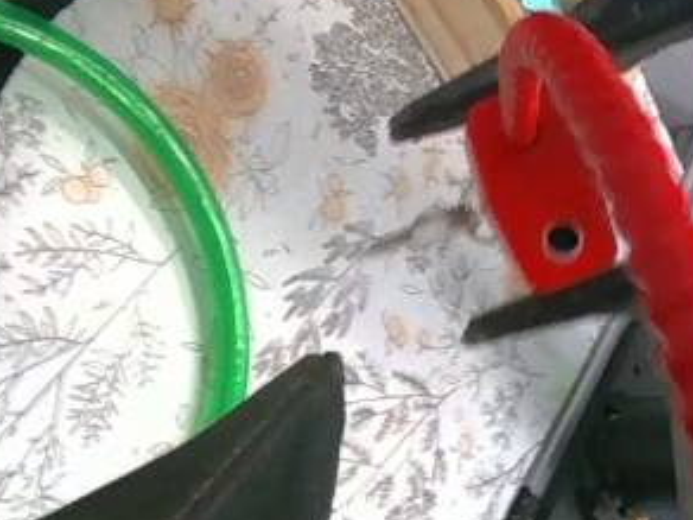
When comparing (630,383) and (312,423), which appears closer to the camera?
(312,423)

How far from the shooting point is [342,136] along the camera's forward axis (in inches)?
17.68

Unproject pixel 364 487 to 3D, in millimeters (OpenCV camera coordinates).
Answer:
(9, 94, 426)

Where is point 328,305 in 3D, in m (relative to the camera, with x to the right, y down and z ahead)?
(-0.006, 0.018, 0.427)

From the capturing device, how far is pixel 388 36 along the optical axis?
0.483 m

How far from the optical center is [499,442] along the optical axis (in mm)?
497

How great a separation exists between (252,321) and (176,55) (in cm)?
10.2

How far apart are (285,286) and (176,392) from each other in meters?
0.067

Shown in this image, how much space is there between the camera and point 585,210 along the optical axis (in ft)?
0.546

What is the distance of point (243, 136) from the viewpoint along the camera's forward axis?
0.408 meters

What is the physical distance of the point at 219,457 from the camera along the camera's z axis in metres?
0.105

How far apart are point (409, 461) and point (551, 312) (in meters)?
0.289

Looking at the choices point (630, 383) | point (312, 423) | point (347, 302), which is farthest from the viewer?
point (630, 383)

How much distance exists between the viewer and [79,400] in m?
0.342

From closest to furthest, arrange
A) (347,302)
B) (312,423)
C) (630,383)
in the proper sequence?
(312,423), (347,302), (630,383)

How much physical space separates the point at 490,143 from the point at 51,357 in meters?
0.209

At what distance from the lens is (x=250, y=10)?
16.58 inches

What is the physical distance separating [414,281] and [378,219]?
35 millimetres

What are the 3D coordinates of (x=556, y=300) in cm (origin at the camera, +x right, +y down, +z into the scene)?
(3.6, 0.7, 17.1)

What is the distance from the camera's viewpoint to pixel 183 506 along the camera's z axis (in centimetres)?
9.3

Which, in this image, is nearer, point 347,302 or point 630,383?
point 347,302

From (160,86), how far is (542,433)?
0.269m

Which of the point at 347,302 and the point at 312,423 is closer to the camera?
the point at 312,423
